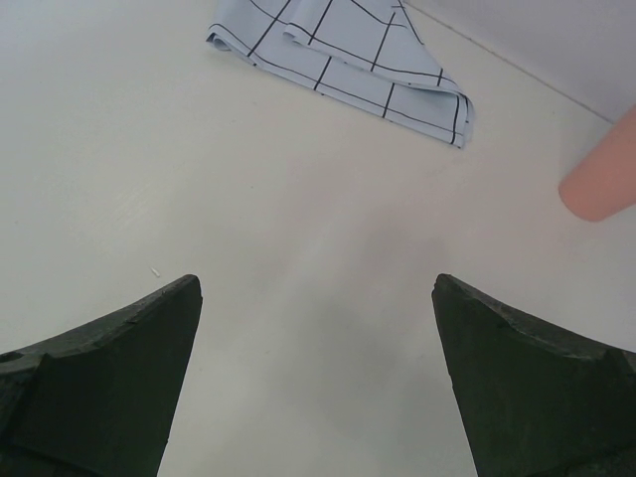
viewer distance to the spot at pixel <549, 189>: 435 mm
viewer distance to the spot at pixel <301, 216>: 352 mm
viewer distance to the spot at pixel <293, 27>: 467 mm
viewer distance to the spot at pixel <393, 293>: 333 mm
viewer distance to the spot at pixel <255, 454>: 256 mm
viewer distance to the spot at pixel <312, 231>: 347 mm
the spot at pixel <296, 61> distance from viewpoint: 452 mm
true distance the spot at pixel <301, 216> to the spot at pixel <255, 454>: 192 mm
